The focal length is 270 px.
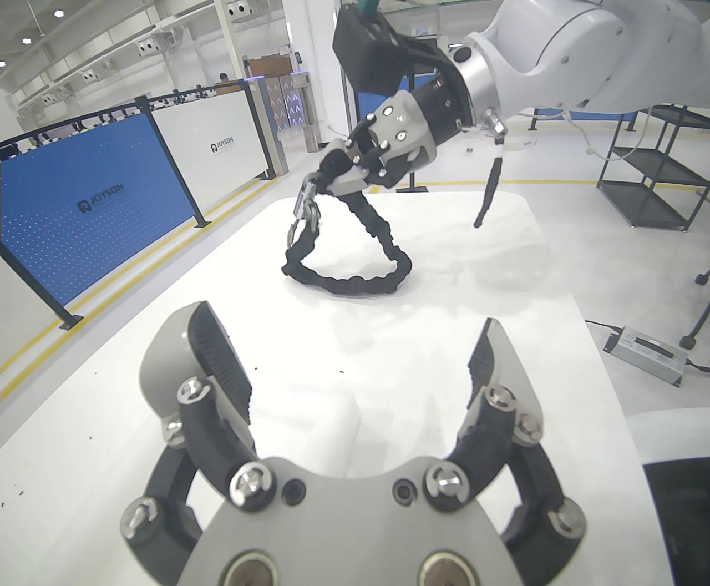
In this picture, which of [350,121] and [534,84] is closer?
[534,84]

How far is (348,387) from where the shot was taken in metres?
0.256

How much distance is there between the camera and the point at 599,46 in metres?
0.173

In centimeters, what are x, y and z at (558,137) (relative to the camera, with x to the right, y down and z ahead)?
(271.1, -220.5, 326.7)

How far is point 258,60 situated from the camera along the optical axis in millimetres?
3261

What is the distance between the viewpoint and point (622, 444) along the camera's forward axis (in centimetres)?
18.2

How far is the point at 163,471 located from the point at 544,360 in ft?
0.970

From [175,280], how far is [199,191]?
1.216 m

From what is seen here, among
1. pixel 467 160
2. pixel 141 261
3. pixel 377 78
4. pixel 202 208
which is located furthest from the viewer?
pixel 467 160

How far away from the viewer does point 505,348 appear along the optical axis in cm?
10.0

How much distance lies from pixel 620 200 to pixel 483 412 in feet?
8.854

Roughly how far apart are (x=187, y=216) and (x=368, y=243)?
9.318 ft

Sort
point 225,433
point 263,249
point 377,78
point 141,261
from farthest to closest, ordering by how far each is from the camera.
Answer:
1. point 141,261
2. point 263,249
3. point 377,78
4. point 225,433

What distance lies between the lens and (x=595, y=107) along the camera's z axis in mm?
220

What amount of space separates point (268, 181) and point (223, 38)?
8.988 feet

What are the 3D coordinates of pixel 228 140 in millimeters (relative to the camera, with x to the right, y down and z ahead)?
(-1369, -1835, 2866)

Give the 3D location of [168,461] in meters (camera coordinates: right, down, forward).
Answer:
(-0.053, 0.045, 0.073)

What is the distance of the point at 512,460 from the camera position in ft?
0.253

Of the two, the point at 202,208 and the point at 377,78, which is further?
the point at 202,208

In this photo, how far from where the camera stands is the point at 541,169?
259.6cm

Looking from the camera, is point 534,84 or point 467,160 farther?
point 467,160

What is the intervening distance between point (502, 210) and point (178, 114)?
120.78 inches

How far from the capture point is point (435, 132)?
243 mm
